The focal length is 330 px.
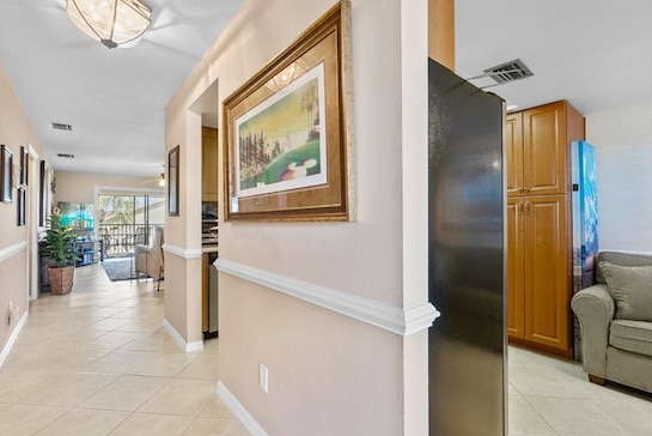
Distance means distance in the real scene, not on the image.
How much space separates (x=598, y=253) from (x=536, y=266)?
0.63 metres

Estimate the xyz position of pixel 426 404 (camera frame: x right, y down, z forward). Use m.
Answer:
(0.33, 0.60, 1.07)

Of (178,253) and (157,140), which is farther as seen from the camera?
(157,140)

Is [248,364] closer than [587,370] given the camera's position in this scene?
Yes

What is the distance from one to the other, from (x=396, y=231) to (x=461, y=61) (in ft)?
5.74

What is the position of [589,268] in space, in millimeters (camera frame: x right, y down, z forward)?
(2303, 445, 2892)

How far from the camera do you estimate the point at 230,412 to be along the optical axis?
2.01m

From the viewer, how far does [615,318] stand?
2380 mm

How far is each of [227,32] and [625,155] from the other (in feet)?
11.6

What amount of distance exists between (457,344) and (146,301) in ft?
15.2

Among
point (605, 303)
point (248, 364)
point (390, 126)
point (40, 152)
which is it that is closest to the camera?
point (390, 126)

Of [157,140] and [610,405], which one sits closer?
[610,405]

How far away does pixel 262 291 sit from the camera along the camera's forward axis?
5.62ft

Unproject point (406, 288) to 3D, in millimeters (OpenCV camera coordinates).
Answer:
(240, 210, 991)

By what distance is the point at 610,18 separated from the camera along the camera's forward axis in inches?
69.2

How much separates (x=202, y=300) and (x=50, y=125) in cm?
317

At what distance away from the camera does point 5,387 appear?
7.47ft

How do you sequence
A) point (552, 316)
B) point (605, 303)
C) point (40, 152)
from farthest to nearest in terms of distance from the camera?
point (40, 152) > point (552, 316) > point (605, 303)

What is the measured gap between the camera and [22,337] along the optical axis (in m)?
3.22

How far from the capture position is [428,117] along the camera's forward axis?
1136mm

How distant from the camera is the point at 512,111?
3.12m

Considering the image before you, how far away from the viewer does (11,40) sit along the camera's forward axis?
2168 mm

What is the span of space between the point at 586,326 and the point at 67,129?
19.7 feet
